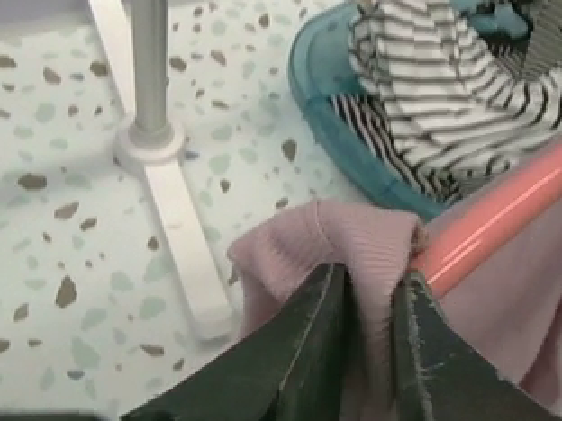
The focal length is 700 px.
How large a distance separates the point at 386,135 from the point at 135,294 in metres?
0.269

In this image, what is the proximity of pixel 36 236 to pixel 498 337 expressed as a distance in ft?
1.530

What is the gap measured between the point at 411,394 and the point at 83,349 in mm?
498

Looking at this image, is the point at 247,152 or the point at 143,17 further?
the point at 247,152

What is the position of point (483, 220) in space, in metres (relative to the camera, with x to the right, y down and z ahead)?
(0.046, 0.002, 0.156)

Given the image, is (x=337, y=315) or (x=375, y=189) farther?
(x=375, y=189)

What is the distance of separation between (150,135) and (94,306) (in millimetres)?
143

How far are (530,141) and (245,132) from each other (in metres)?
0.268

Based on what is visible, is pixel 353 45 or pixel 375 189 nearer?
pixel 375 189

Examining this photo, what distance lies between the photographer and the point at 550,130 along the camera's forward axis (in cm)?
63.6

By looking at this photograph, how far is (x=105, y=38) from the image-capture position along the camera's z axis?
2.201 feet

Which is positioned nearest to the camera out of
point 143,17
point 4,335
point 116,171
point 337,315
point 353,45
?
point 337,315

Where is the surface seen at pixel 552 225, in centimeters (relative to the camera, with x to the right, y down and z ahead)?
(7.2, 0.4, 17.8)

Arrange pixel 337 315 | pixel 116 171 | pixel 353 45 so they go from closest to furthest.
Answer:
pixel 337 315, pixel 116 171, pixel 353 45

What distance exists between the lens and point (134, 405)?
53.7 cm

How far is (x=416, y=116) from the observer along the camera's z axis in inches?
26.03

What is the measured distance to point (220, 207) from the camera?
627 mm

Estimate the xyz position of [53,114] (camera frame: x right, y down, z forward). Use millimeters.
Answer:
(-193, -84, 644)

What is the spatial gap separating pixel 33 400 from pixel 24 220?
143 mm

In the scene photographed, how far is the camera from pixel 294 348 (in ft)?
0.323

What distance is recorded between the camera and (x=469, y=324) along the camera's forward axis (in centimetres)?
18.0

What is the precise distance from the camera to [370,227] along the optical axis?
5.61 inches

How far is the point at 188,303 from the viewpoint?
1.838 feet
